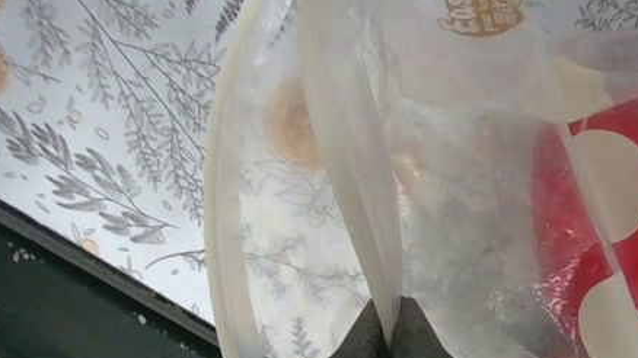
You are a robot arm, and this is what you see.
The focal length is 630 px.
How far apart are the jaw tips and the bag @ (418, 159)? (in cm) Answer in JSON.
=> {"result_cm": 13.3}
